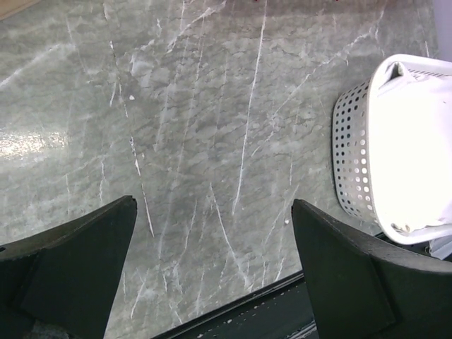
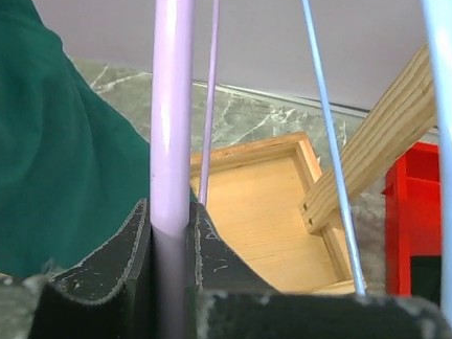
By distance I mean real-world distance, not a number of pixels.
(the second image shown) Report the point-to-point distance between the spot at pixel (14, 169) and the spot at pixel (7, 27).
~11.6 centimeters
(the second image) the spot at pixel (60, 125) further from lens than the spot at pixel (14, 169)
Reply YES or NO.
YES
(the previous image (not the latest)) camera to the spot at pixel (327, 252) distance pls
~10.0 centimeters
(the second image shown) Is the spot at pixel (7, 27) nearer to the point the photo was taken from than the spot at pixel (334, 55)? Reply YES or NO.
YES
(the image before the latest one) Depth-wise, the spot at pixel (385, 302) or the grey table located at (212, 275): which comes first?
the spot at pixel (385, 302)
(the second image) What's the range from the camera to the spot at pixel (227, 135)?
~67.0 centimeters
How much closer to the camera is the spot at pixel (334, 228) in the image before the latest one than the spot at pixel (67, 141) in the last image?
29.9 centimeters
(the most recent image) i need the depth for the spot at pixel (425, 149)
~59.8 centimeters
